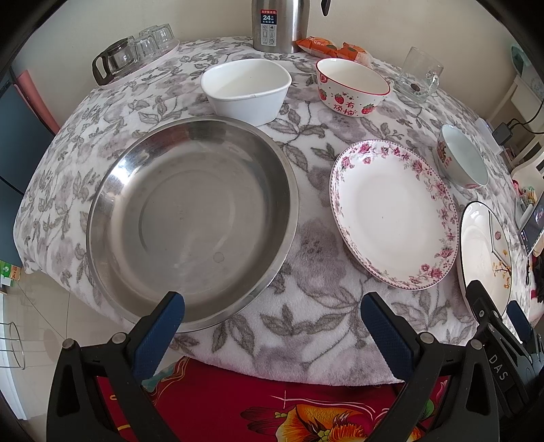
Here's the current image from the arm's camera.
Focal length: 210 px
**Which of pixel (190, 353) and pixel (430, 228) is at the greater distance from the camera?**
pixel (430, 228)

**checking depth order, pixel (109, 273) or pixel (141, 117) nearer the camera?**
pixel (109, 273)

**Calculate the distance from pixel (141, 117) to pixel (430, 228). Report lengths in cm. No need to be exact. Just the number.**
46

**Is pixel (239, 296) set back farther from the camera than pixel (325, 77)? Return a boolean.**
False

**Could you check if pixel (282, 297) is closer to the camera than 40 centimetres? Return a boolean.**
True

